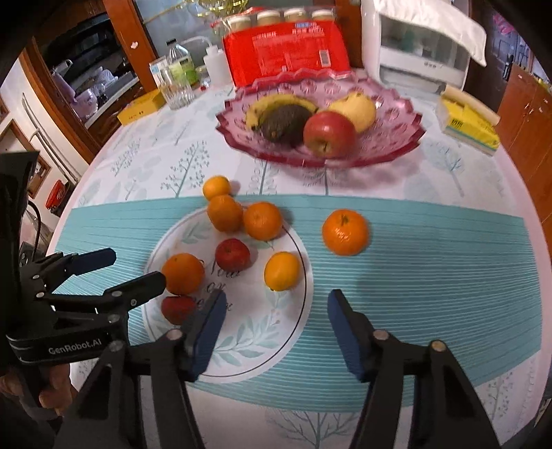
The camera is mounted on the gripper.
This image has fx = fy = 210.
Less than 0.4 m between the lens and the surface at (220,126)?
Yes.

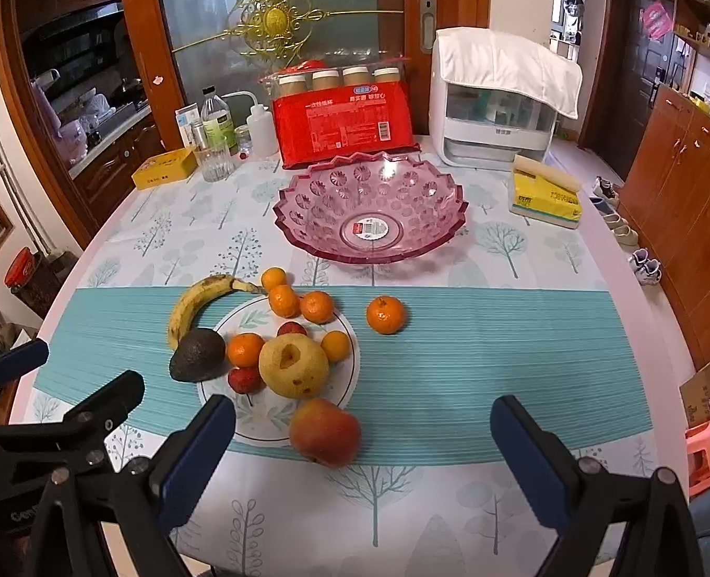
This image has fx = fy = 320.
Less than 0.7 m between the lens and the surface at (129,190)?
No.

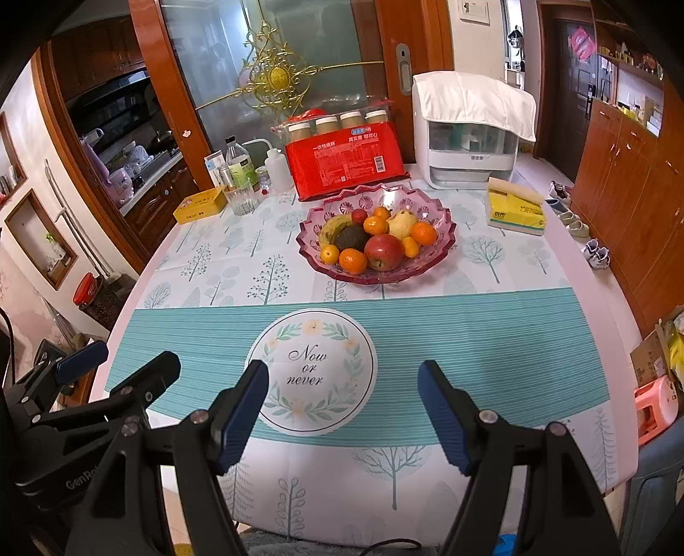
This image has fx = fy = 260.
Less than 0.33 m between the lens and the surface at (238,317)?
No.

